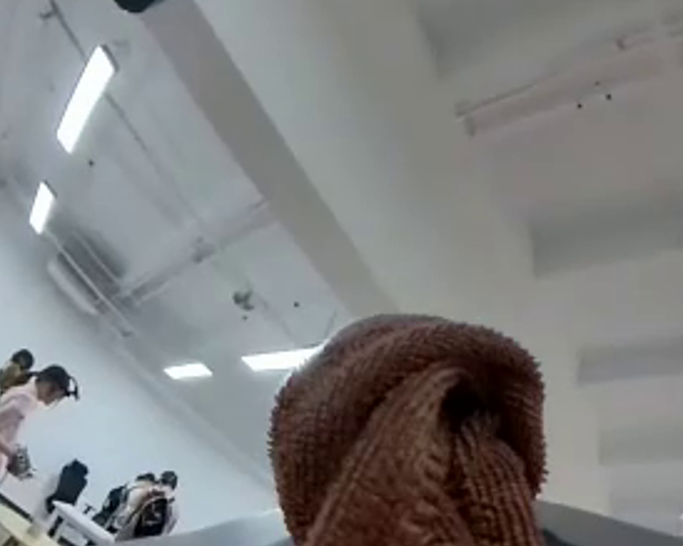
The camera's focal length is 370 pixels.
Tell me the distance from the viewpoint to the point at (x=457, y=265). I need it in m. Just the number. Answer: 1.81
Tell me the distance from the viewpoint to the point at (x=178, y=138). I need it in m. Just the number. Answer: 3.40
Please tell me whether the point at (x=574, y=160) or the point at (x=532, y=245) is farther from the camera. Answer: point at (x=532, y=245)
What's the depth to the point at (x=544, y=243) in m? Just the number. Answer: 2.55
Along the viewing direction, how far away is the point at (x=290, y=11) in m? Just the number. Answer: 1.25
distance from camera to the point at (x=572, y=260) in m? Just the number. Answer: 2.47
